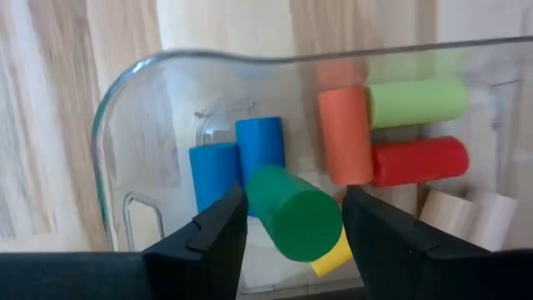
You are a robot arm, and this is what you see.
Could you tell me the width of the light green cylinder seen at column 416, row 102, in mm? approx. 29 mm
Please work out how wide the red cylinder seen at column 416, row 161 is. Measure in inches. approx. 1.1 in
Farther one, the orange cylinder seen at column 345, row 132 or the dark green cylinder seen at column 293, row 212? the orange cylinder
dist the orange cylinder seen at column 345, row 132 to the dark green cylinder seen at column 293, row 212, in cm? approx. 8.5 cm
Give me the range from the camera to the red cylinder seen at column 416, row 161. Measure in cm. approx. 17.5 cm
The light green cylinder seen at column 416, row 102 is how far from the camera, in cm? approx. 17.2 cm
